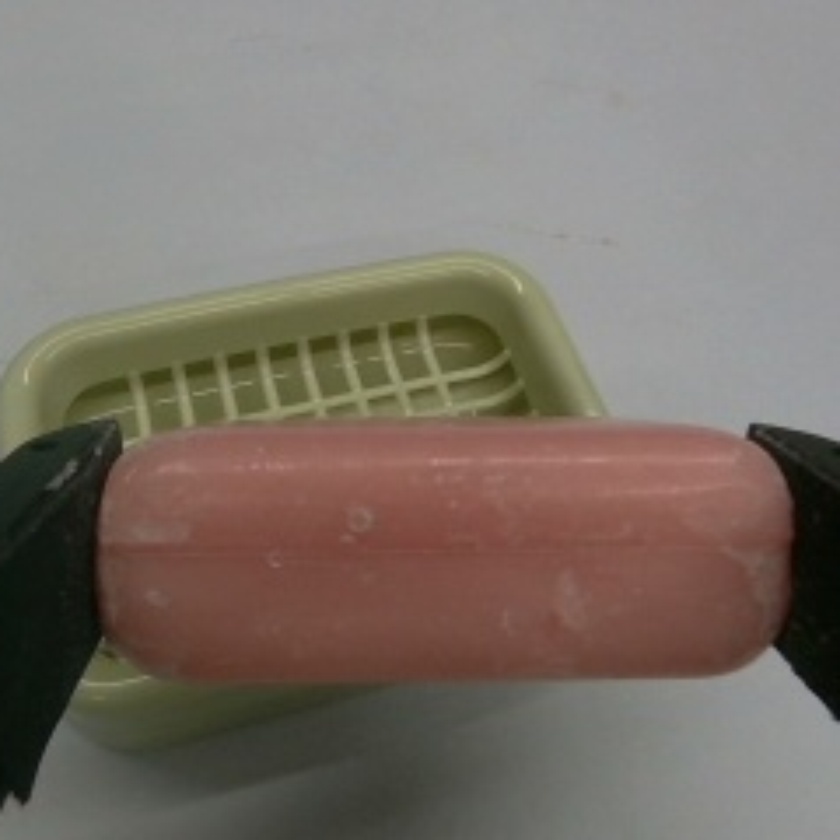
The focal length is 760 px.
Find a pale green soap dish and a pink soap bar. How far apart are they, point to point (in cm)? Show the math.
Pale green soap dish: pixel (421, 337), depth ≈ 18.3 cm
Pink soap bar: pixel (365, 551), depth ≈ 7.8 cm
Difference in the image plane ≈ 3.7 cm
Depth difference = 18.3 − 7.8 = 10.5 cm
Distance = √(difference in the image plane² + depth difference²) = √(3.7² + 10.5²) = 11.1 cm
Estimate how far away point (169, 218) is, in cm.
22.7
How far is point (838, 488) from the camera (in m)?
0.08
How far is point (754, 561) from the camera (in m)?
0.08
